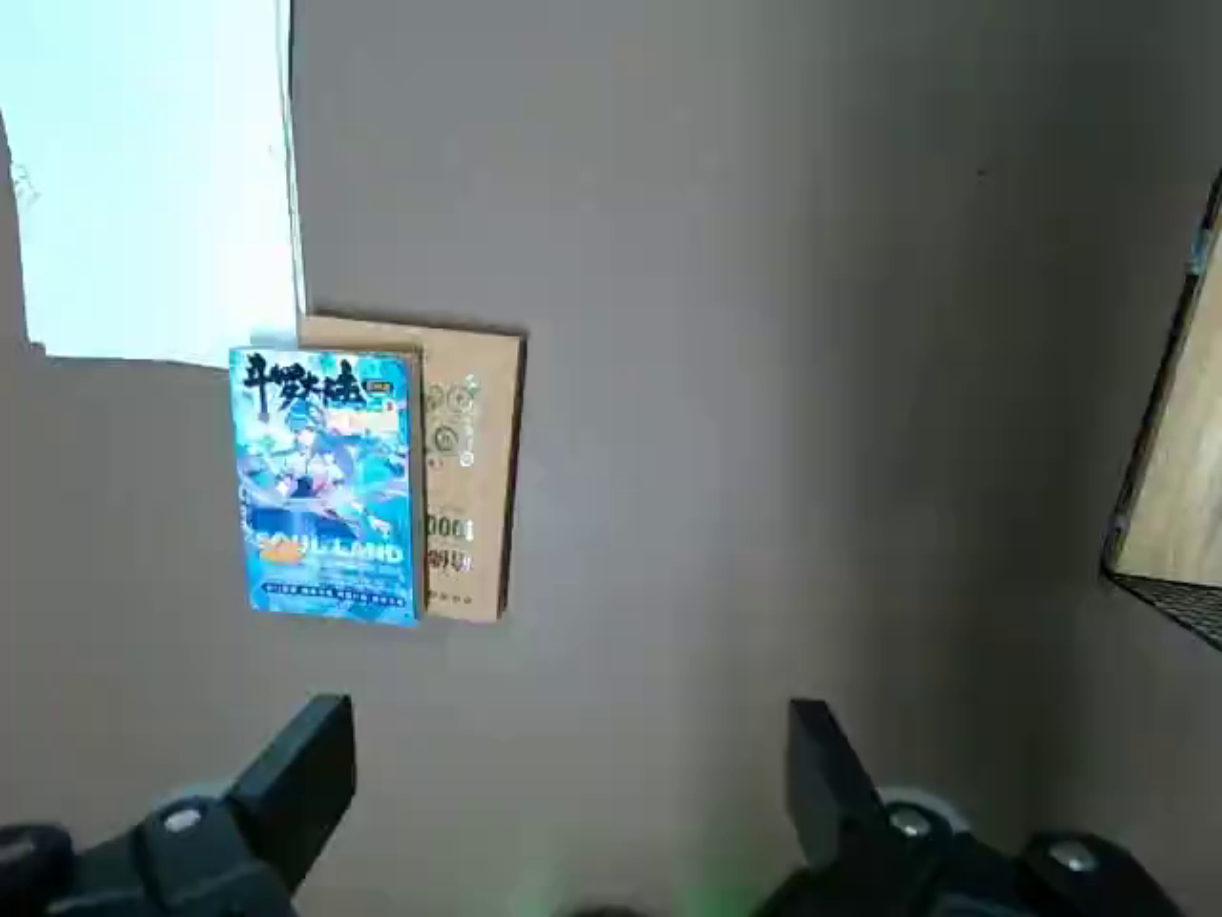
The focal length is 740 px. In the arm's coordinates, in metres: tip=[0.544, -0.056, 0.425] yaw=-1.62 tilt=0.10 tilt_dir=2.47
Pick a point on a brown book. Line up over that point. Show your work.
Brown book: at (468, 469)
Spot straight below the gripper: (646, 419)
Error right in the image ≈ -0.136 m
Error up in the image ≈ -0.038 m
Image right, in the arm's axes = (cos(yaw), sin(yaw)) = (cos(-1.62), sin(-1.62)) = (-0.049, -0.999)
Image up, in the arm's axes = (-sin(yaw), cos(yaw)) = (0.999, -0.049)
Move = error right × image right + error up × image up = -0.136 × (-0.049, -0.999) + (-0.038) × (0.999, -0.049) = (-0.031, 0.138) m
Goal = tip + move = (0.544, -0.056) + (-0.031, 0.138) = (0.513, 0.082) m
Distance to move = √((-0.031)² + 0.138²) = 0.141 m
Already lined up (within 0.02 m)? 0.141 ≥ 0.02, so no
